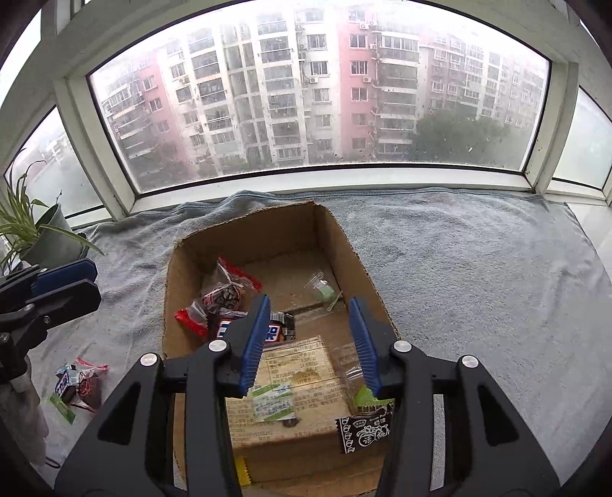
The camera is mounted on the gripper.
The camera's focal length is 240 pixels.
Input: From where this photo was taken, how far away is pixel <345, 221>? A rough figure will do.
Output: 0.32 metres.
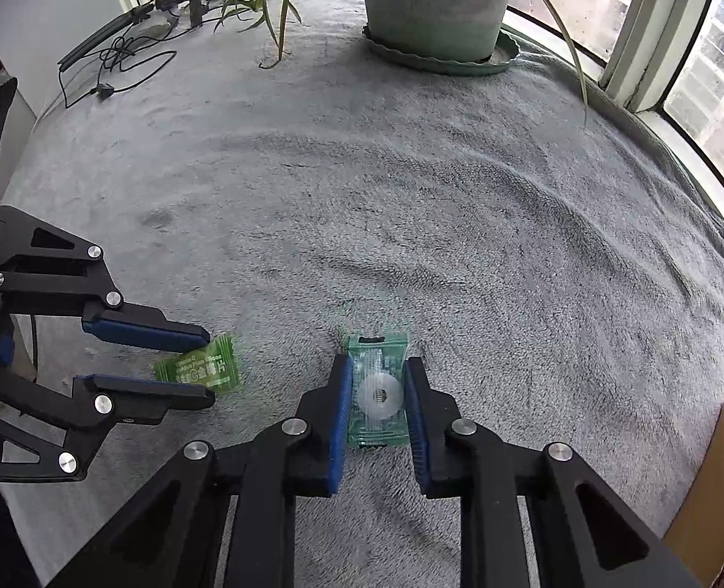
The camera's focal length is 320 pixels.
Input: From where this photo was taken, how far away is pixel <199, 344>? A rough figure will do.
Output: 0.13 metres.
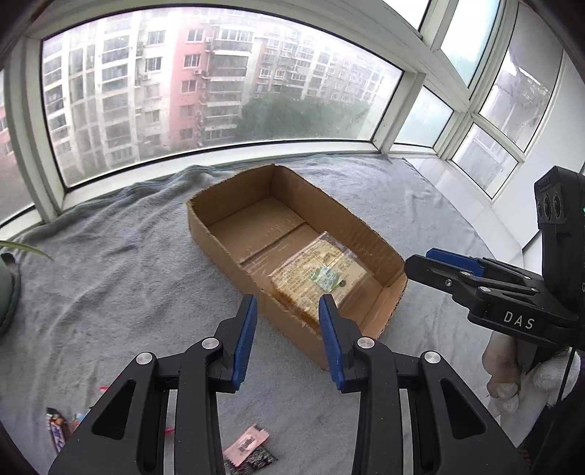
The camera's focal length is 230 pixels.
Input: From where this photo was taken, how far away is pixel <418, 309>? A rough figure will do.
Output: 0.31 metres.
